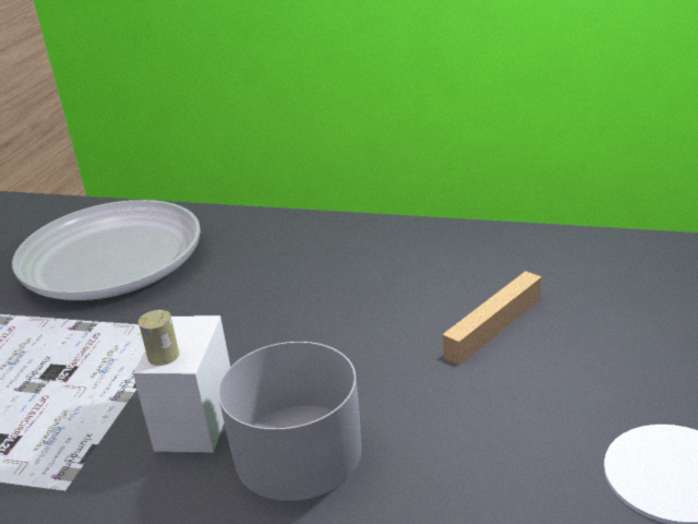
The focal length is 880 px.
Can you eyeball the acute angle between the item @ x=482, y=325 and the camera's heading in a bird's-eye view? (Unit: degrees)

46 deg

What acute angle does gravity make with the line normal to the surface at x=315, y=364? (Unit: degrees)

89 deg

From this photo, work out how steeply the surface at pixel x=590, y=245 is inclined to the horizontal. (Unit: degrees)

0 deg

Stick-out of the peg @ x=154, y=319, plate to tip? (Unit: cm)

3 cm

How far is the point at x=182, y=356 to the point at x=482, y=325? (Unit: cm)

25 cm

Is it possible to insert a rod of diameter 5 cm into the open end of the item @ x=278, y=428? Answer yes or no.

yes

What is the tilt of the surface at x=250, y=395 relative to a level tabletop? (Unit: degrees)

89 deg

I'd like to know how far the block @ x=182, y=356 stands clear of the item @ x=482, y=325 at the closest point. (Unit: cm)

18 cm

